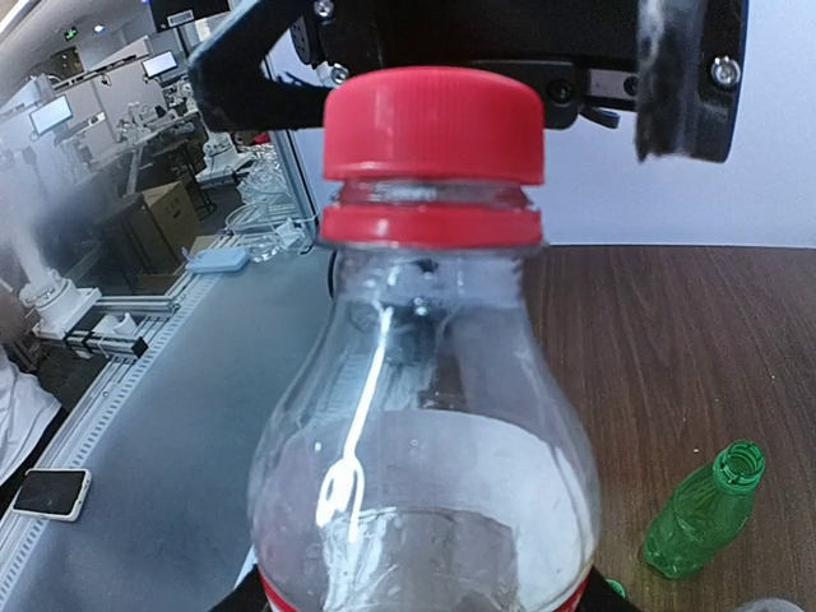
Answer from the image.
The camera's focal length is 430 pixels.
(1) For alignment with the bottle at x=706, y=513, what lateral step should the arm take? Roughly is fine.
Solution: right: 7 inches
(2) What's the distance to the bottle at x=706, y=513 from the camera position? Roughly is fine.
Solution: about 8 inches
